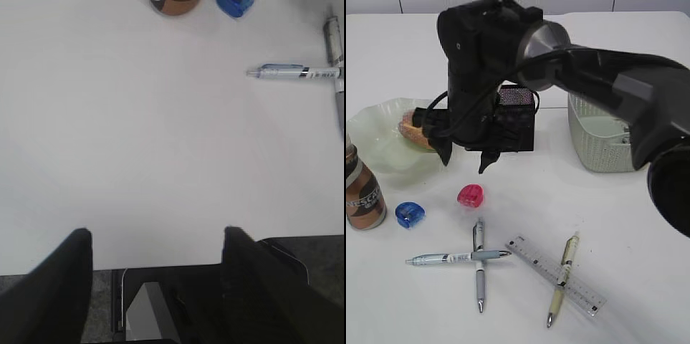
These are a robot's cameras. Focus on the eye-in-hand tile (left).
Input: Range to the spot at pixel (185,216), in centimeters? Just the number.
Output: 35.8
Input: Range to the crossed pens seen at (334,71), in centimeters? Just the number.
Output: 37.8
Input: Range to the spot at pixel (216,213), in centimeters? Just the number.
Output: 36.5
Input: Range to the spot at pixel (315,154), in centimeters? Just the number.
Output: 39.0
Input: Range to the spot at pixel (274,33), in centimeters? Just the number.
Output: 38.6
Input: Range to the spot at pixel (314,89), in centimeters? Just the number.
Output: 39.2
